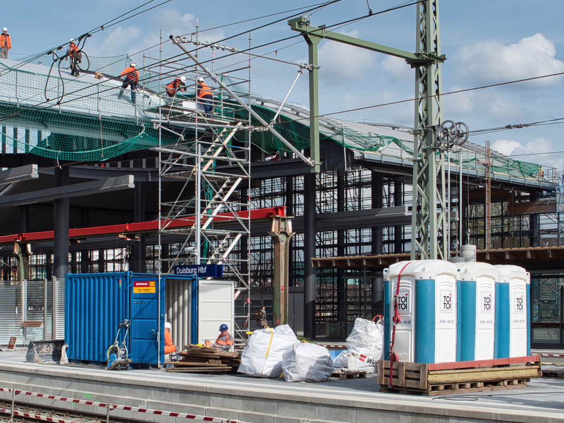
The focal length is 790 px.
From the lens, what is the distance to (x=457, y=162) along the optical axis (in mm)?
40184

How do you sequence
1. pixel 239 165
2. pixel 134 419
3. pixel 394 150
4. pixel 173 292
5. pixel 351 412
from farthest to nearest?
pixel 394 150
pixel 239 165
pixel 173 292
pixel 134 419
pixel 351 412

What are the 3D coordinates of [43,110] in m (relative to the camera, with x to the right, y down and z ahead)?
(-9.38, -3.95, 30.93)

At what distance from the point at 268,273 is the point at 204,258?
23.4 m

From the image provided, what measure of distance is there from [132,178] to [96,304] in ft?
24.9

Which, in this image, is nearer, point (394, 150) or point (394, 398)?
point (394, 398)

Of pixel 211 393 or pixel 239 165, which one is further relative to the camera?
pixel 239 165

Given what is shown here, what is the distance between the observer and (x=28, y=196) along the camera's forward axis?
32.5 metres

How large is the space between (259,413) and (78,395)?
5.51m

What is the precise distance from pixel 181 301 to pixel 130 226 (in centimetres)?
1528

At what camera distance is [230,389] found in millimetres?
14432

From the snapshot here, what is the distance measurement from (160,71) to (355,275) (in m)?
17.0

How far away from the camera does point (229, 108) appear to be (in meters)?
31.3

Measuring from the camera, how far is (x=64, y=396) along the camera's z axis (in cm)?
1765

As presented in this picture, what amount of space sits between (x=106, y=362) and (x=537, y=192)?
34.0 meters

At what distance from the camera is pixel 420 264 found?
585 inches

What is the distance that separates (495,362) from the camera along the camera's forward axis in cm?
1537

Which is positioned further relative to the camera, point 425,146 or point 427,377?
point 425,146

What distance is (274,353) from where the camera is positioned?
1789 centimetres

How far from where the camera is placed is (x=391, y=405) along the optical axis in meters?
12.1

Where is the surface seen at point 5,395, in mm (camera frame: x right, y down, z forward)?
(-6690, 4446, 19068)

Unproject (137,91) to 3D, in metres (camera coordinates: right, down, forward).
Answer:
(-6.10, -5.06, 33.11)

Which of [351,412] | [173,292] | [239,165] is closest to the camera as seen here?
[351,412]
